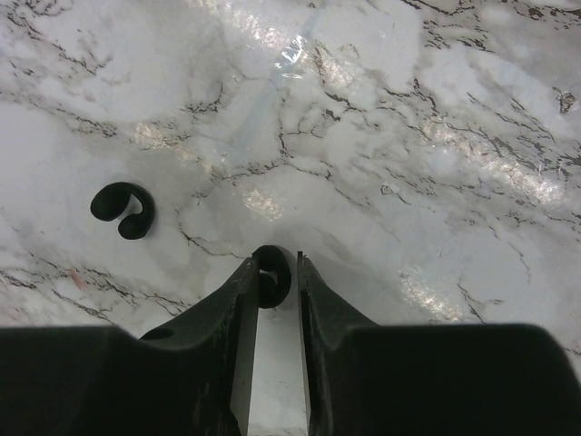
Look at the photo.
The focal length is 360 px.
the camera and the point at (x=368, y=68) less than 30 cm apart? Yes.
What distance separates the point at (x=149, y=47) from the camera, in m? 0.149 m.
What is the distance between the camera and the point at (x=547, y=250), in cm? 14.0 cm.
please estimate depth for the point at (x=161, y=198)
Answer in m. 0.165 m.
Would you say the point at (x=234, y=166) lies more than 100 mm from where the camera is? Yes.
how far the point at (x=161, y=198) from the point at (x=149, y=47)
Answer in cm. 6.5 cm.
